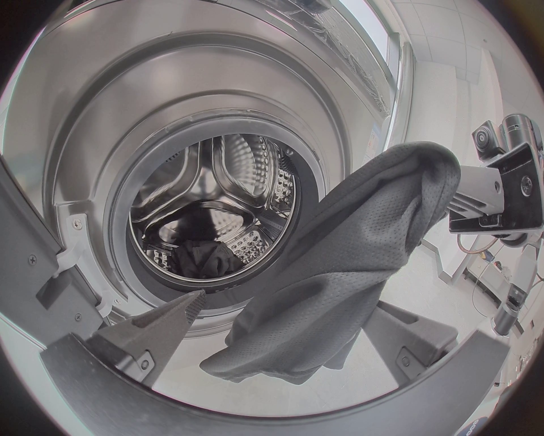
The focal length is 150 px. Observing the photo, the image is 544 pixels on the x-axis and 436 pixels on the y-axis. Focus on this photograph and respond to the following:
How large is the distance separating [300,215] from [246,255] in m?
0.281

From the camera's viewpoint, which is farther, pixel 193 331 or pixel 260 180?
pixel 260 180

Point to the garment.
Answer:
(340,256)

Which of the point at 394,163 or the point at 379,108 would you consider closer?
the point at 394,163

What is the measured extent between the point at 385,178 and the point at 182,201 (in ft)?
1.492

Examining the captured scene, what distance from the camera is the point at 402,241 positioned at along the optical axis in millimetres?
50

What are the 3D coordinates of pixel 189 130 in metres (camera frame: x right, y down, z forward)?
(-0.066, -0.070, 0.098)

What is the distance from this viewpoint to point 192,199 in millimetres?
402

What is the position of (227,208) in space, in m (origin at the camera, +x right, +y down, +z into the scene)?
(-0.152, -0.032, 0.498)

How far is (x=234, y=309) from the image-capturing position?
25.8 centimetres

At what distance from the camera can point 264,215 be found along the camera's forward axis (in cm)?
56.1

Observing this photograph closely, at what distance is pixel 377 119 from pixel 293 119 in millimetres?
236

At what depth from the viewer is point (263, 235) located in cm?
53.8

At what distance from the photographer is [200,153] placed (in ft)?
1.168

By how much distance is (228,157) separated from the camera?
1.370 ft

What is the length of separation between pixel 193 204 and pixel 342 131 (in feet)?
1.383

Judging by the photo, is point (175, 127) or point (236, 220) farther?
point (236, 220)

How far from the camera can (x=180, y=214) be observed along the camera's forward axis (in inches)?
16.18
